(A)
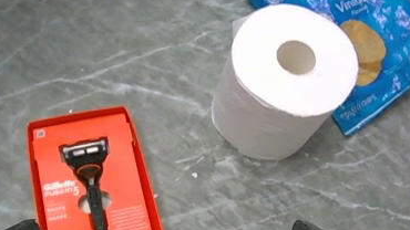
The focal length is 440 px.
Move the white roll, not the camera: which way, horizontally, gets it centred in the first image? Left.
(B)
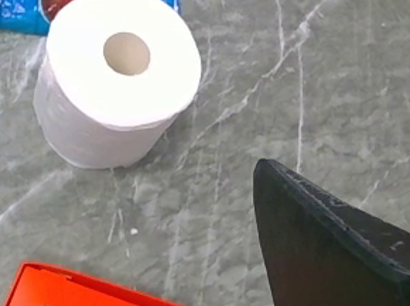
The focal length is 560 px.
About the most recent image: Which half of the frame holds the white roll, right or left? Left.
